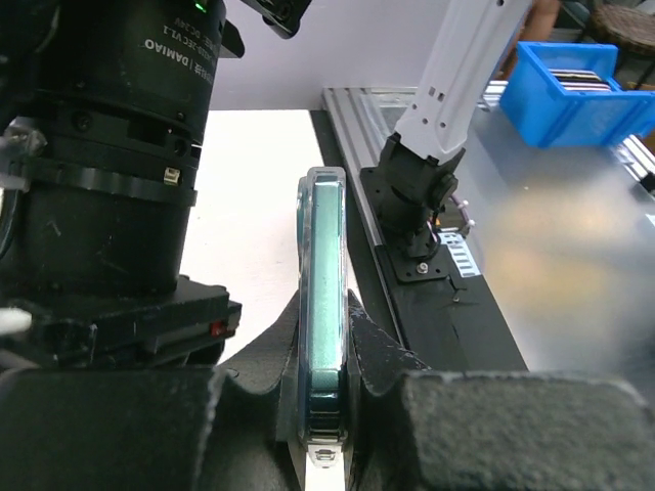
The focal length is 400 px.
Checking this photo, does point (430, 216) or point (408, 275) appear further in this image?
point (430, 216)

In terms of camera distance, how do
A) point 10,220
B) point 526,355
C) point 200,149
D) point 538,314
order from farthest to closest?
1. point 538,314
2. point 526,355
3. point 200,149
4. point 10,220

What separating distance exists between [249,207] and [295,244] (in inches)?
3.33

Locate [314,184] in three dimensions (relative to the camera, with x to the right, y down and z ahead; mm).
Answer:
(-4, -19, 115)

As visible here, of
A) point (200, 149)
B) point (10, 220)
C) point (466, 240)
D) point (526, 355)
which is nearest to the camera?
point (10, 220)

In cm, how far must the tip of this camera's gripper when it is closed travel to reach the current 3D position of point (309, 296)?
5.0

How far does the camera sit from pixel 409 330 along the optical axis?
1.506ft

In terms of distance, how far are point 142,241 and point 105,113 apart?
40mm

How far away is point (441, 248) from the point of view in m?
0.531

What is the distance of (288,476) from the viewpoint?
76 millimetres

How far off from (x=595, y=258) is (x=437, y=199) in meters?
0.292

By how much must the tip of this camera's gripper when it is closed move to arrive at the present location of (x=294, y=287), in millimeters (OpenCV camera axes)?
(-40, 25, 323)

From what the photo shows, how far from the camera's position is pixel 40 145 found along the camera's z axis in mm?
118

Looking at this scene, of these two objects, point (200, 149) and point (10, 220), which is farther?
point (200, 149)

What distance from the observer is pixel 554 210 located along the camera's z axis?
0.622 m

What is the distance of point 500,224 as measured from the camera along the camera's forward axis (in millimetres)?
586

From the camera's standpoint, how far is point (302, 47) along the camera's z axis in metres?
0.657

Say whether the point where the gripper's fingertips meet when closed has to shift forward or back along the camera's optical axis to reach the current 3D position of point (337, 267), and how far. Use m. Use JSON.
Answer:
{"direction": "back", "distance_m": 0.045}

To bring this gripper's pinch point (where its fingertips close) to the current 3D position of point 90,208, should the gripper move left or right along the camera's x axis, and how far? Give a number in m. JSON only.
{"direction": "left", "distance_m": 0.069}

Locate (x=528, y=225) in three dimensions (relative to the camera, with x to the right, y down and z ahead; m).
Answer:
(0.295, -0.039, 0.593)

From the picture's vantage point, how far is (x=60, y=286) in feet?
0.378

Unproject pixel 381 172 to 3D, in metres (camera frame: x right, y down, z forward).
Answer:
(0.060, -0.094, 0.473)

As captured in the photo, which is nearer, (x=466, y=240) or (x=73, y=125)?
(x=73, y=125)

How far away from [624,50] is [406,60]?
1.272 metres

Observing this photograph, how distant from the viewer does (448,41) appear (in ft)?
1.140

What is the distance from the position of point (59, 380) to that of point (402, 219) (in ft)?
1.615

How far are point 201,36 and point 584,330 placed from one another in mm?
545
